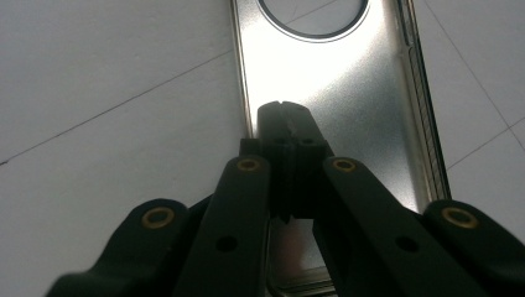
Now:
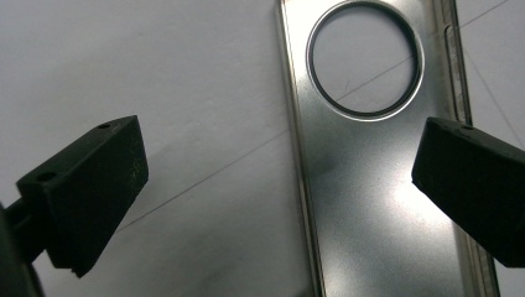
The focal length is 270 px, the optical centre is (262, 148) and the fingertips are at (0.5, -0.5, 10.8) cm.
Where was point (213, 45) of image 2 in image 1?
out of view
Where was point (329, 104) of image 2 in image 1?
[276, 27]
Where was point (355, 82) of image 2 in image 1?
[304, 8]
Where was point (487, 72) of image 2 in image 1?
[437, 7]
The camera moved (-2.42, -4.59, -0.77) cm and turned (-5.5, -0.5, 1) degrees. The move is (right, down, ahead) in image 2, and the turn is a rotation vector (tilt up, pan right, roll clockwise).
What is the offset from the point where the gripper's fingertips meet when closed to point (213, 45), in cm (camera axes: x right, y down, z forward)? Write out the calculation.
In image 1: out of view, so can't triangulate
Estimated depth ~ 11.9 cm
Right of the camera = (x - centre x) * depth / focal length = (213 - 262) * 11.9 / 270 = -2.2 cm
Down from the camera = (y - centre y) * depth / focal length = (45 - 148) * 11.9 / 270 = -4.5 cm
Offset = (right, down, depth) - fingertips = (-2.2, -4.5, 11.9) - (0.5, -0.5, 10.8) = (-2.7, -4.0, 1.1) cm
Between the fingers? no
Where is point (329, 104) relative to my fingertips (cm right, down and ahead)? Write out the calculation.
In image 1: (276, 27)
Lens distortion: small
Without the rotation = (276, 27) rotated by (5.5, 0.5, -1) degrees = (277, -6)
Parallax in y = -6 - 104 = -110 px
Pixels from centre = -6 - 148 = -154 px
Depth = (focal length * move down - pixels from centre * move ahead) / parallax = (270 * (-4.59) - (-154) * (-0.77)) / (-110) = (-1239.3 - 118.58) / (-110) = -1357.88 / (-110) = 12.3 cm
Right of the camera = (x - centre x) * depth / focal length = (329 - 262) * 12.3 / 270 = 3.1 cm
Down from the camera = (y - centre y) * depth / focal length = (104 - 148) * 12.3 / 270 = -2.0 cm
Offset = (right, down, depth) - fingertips = (3.1, -2.0, 12.3) - (0.5, -0.5, 10.8) = (2.6, -1.5, 1.5) cm
Between the fingers? no
